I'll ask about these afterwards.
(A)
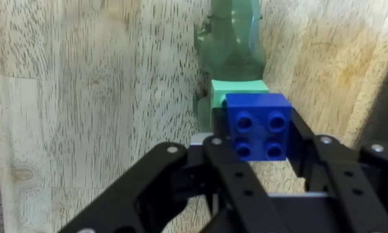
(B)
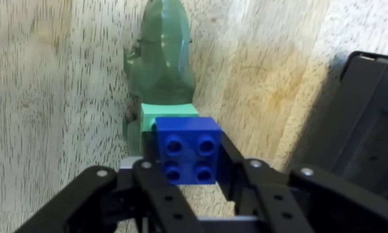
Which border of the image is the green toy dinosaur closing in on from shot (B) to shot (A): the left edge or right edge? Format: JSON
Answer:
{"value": "right edge"}
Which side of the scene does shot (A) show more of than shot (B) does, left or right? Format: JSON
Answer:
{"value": "left"}
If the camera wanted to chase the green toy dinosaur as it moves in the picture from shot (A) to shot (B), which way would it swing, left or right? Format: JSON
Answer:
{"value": "left"}
